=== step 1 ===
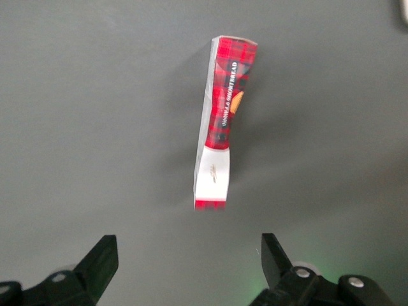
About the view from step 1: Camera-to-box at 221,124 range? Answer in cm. 28.3 cm
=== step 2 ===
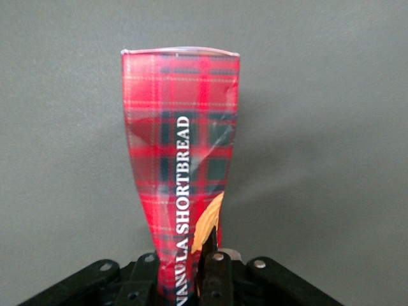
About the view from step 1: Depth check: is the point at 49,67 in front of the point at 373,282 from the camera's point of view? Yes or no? No
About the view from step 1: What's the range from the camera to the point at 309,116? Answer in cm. 39.1 cm
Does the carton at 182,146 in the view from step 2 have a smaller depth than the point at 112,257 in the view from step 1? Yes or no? Yes
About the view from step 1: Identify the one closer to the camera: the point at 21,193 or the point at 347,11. The point at 347,11
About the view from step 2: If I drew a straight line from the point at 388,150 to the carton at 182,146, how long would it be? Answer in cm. 20.2 cm
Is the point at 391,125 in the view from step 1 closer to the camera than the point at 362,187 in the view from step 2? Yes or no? No
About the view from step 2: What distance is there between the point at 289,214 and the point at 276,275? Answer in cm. 12.0 cm
